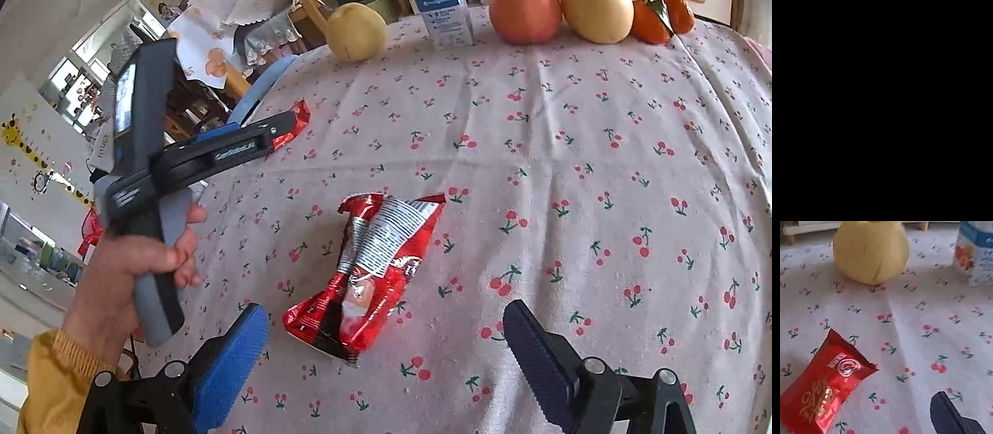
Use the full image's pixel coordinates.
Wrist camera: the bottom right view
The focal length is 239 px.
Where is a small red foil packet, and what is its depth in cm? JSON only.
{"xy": [825, 391], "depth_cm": 15.1}
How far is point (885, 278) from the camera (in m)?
0.23
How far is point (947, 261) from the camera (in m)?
0.27
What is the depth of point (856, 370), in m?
0.16
